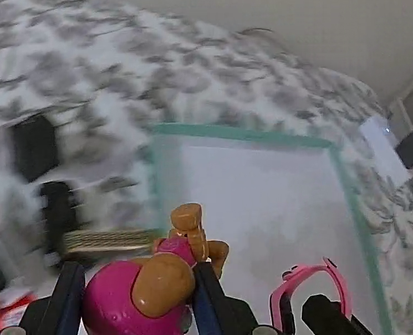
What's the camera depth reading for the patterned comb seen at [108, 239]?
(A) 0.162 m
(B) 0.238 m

(B) 0.238 m

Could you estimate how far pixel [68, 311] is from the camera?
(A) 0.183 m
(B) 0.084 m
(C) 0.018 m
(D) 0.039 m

(B) 0.084 m

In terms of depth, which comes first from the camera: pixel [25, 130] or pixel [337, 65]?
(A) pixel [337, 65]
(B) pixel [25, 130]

(B) pixel [25, 130]

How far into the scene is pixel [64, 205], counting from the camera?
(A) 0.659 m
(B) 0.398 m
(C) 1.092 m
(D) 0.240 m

(D) 0.240 m

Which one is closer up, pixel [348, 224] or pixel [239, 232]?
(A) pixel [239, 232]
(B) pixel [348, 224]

(A) pixel [239, 232]

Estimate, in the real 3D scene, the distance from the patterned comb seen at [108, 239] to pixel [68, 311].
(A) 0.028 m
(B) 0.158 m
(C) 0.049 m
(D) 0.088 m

(B) 0.158 m

